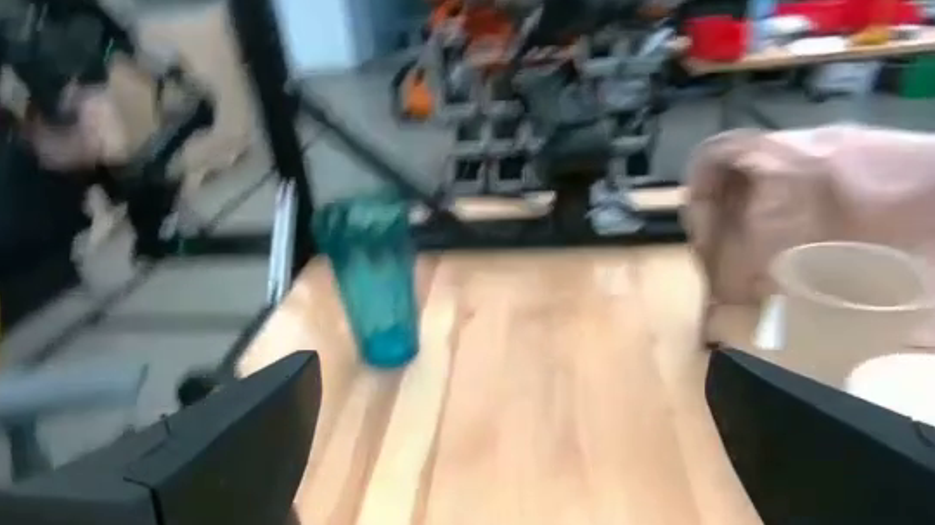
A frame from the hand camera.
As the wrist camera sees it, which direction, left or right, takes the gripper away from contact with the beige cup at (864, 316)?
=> left
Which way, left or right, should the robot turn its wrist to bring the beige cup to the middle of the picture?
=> right
